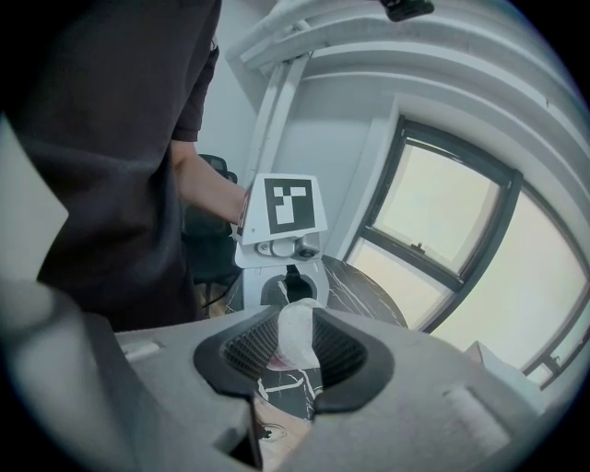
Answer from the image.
> Report the depth value at the point at x=269, y=185. Answer in centimetres. Just the number.
12.1
> please estimate depth for the point at x=247, y=180
Answer in centimetres. Just the number.
99.2
> camera to the point at x=269, y=277 longer than camera to the point at x=389, y=144?
no
